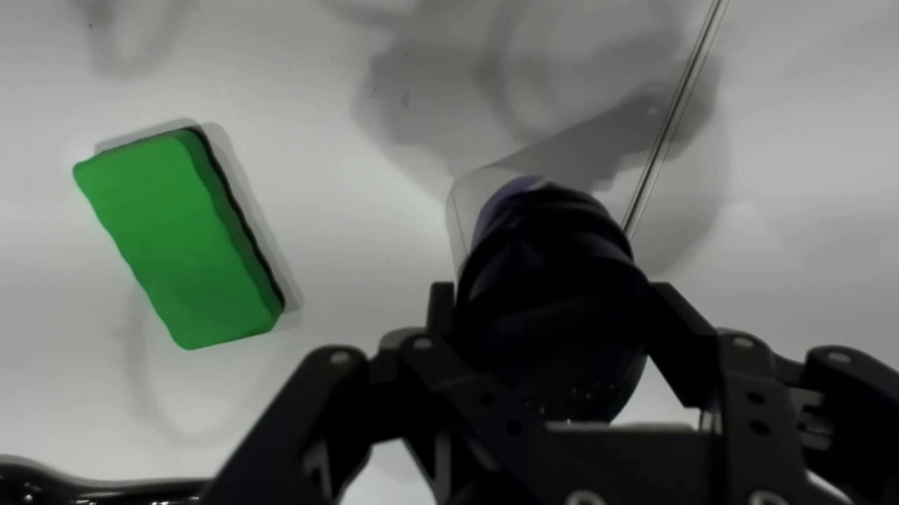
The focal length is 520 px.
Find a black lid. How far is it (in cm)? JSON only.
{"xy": [562, 357], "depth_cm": 15.3}
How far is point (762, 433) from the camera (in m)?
0.086
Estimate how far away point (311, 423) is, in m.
0.094
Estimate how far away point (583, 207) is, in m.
0.168
